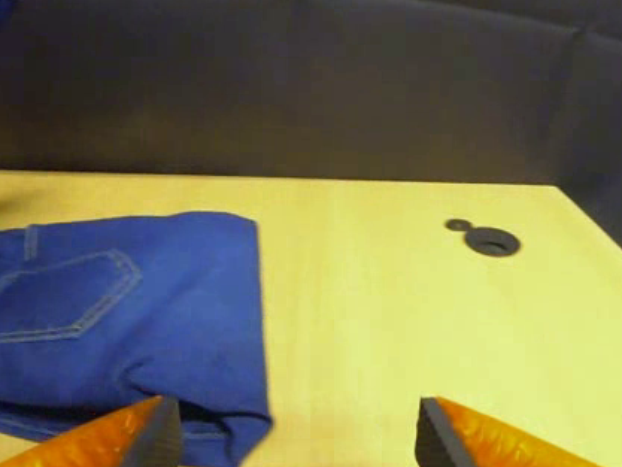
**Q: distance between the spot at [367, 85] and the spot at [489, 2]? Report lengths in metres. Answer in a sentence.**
A string stretched from the spot at [367, 85] to the spot at [489, 2] would measure 0.151m.

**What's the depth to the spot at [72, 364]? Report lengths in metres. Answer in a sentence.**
Looking through the camera, the spot at [72, 364] is about 0.211m away.

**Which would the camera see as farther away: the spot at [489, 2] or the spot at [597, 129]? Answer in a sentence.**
Between the spot at [489, 2] and the spot at [597, 129], the greater distance from the camera belongs to the spot at [597, 129].

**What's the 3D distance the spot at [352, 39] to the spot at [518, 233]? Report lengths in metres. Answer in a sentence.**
Taking depth into account, the spot at [352, 39] and the spot at [518, 233] are 0.250m apart.

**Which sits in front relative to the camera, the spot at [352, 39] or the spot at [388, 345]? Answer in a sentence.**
Measured from the camera, the closer of the spot at [352, 39] and the spot at [388, 345] is the spot at [388, 345].

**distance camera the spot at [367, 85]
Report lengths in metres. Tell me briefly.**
The spot at [367, 85] appears at a camera distance of 0.429m.

